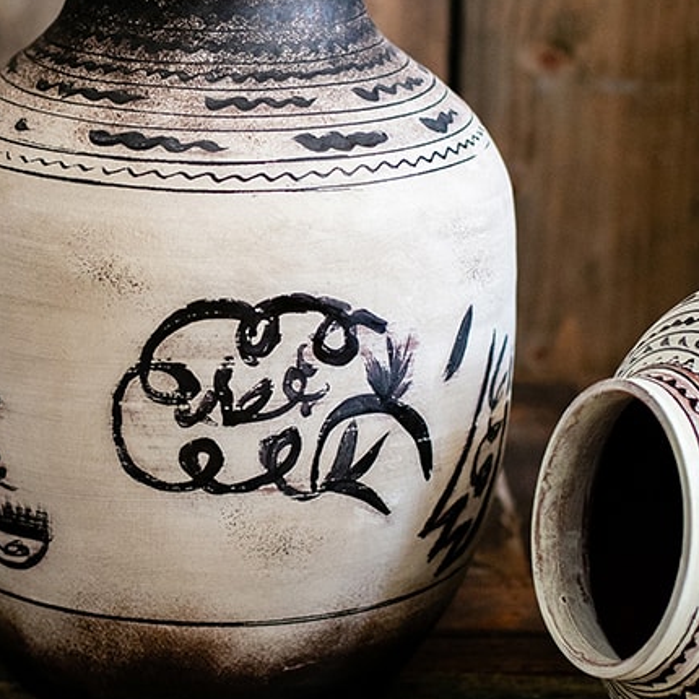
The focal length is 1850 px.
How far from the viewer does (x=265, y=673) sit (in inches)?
46.0

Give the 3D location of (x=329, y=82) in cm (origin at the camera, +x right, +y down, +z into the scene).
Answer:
(-1, -16, 112)

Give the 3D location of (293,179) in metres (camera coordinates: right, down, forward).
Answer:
(-0.03, -0.10, 1.07)

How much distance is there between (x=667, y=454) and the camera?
1.24 metres

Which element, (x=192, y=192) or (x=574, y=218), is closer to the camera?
(x=192, y=192)

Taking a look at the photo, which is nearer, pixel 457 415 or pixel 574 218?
pixel 457 415

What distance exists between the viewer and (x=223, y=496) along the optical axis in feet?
3.58

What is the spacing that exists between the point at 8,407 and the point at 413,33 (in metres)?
0.72

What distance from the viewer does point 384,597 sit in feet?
3.86

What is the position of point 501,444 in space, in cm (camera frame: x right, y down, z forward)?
(10, 6, 123)

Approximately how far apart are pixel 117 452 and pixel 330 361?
5.4 inches

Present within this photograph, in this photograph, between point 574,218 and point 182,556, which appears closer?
point 182,556

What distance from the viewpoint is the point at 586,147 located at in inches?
68.1

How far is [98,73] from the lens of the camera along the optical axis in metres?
1.11

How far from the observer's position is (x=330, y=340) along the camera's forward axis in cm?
107

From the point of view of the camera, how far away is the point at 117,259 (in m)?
1.05

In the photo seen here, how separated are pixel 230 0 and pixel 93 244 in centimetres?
18

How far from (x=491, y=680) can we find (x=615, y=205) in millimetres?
597

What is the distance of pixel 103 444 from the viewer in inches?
42.6

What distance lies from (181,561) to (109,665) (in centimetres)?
10

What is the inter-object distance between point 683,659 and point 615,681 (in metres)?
0.09
